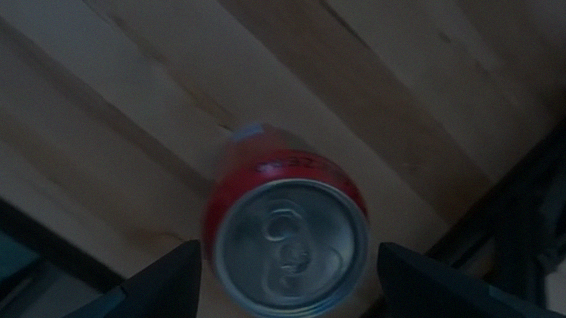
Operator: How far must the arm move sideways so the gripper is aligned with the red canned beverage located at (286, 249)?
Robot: Around 0.3 cm left.
